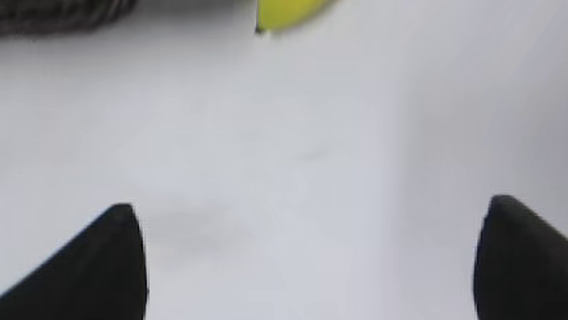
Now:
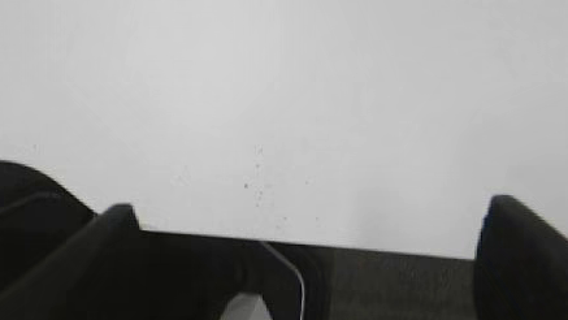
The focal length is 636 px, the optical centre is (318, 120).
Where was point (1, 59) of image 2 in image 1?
out of view
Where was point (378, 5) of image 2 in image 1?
[349, 308]
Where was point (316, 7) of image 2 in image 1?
[302, 307]
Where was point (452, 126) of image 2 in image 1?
out of view
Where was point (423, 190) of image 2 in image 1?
out of view
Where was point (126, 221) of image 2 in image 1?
on the gripper
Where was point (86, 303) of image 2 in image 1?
on the gripper
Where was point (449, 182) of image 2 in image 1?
out of view
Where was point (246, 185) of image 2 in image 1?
out of view
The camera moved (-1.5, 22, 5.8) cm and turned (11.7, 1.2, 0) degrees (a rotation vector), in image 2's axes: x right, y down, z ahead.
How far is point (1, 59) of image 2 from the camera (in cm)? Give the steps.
In image 1: out of view, so can't triangulate
Depth by eye ≈ 27.4 cm
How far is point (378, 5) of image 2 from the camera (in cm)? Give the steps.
In image 1: (349, 308)
Lens distortion: small
Corrected for the turn = (349, 308) rotated by (-11.7, -1.2, 0) degrees = (338, 460)
Parallax in y = 460 − 5 = 455 px
Pixels from centre = 460 − 120 = 340 px
Depth = (focal length × move down − pixels from centre × move ahead) / parallax = (636 × 22 − 340 × 5.8) / 455 = (13992 − 1972) / 455 = 12020 / 455 = 26.4 cm
